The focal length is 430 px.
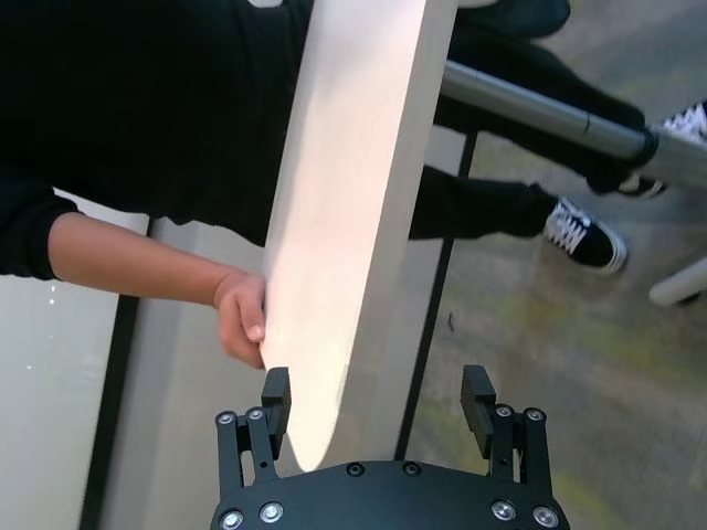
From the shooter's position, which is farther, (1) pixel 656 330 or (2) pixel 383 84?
(1) pixel 656 330

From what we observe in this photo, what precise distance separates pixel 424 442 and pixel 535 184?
97.3 centimetres

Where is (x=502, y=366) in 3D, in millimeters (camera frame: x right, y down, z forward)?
(437, 275, 1230)

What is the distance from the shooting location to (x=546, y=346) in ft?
3.595

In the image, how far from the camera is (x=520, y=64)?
0.578 m

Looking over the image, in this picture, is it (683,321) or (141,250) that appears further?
(683,321)

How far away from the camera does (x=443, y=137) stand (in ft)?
4.925

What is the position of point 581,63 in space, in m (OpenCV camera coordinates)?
(0.620, -0.548, 1.142)

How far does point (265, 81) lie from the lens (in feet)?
1.972

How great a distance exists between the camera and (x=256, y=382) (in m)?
1.421

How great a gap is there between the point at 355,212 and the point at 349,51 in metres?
0.146

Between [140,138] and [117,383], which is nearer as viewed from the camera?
[140,138]

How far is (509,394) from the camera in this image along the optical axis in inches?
46.58

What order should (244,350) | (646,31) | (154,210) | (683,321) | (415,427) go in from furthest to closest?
(415,427)
(646,31)
(683,321)
(154,210)
(244,350)

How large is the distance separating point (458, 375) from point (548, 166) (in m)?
0.698

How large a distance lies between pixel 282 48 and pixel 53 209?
0.364m

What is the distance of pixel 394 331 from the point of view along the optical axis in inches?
61.92

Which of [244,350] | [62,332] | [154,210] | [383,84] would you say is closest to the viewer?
[383,84]

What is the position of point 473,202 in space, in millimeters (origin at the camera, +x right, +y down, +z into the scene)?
(268, -143, 927)

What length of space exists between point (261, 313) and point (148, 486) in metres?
1.225

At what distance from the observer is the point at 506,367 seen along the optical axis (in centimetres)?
121.6

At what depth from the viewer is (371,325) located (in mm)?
195

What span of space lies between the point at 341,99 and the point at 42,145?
424mm
